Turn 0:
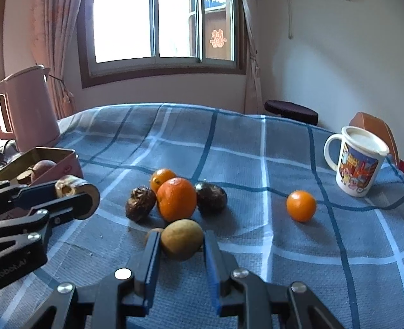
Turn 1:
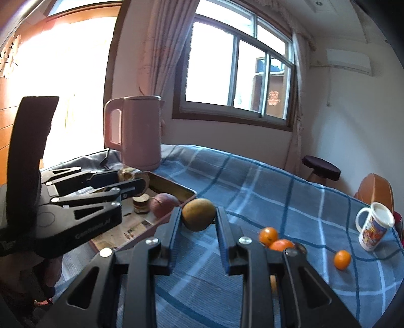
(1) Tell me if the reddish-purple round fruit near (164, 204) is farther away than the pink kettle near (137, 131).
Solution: no
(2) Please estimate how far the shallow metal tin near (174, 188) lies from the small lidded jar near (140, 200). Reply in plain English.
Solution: distance from the shallow metal tin near (174, 188) to the small lidded jar near (140, 200) is roughly 7.9 cm
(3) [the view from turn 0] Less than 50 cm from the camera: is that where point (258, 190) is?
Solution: yes
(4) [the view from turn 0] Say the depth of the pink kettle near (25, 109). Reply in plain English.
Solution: The picture puts the pink kettle near (25, 109) at a depth of 31.8 cm.
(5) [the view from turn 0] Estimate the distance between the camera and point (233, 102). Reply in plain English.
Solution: The camera sees point (233, 102) at a depth of 223.0 cm.
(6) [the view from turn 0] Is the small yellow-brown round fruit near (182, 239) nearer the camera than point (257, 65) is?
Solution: yes
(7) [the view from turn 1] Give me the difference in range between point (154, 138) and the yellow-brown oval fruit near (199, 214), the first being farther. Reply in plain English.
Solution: Measured from the camera, point (154, 138) sits behind the yellow-brown oval fruit near (199, 214) by 35.2 cm.
